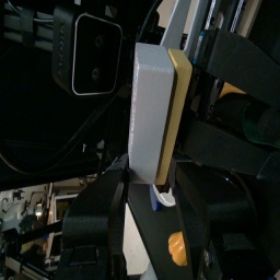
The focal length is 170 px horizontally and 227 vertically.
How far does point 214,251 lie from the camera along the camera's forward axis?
6.9 cm

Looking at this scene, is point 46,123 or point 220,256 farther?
point 46,123

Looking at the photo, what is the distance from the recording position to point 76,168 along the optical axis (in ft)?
2.788

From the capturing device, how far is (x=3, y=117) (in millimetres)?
650

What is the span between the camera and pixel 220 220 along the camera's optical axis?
0.071m

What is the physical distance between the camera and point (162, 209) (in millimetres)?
490

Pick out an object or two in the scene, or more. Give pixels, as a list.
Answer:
- egg sushi (159, 109)

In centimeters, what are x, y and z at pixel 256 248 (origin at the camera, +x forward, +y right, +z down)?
(6.9, 4.7, 3.3)

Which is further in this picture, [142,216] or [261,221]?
[142,216]

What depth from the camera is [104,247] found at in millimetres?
72

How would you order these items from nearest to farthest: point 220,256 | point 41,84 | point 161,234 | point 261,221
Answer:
point 220,256 → point 261,221 → point 161,234 → point 41,84

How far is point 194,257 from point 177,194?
0.104 feet

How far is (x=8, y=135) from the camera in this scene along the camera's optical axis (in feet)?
2.215

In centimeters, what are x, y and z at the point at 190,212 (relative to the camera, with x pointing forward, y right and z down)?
(11.2, 3.3, 3.6)

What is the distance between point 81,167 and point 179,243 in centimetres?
62.8

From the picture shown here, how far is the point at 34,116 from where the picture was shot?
700mm

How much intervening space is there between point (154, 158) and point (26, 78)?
712 mm

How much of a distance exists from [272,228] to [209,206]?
0.867 feet
